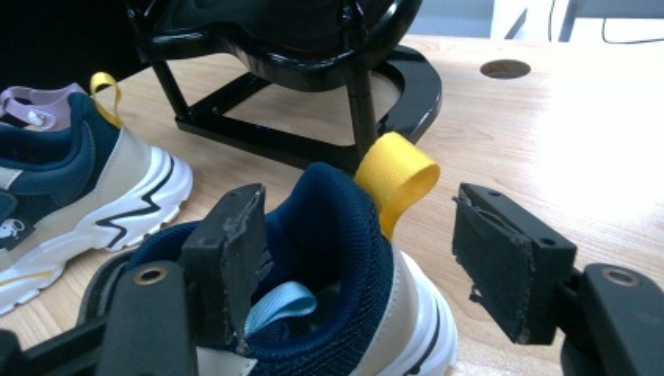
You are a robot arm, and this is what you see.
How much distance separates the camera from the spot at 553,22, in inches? Its depth is about 62.0 in.
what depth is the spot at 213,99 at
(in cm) It's about 40.7 cm away.
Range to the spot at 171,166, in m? Roughly 0.271 m from the viewpoint.
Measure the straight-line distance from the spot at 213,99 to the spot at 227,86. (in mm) Around 31 mm.
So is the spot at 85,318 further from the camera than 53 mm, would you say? yes
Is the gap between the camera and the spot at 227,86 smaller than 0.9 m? yes
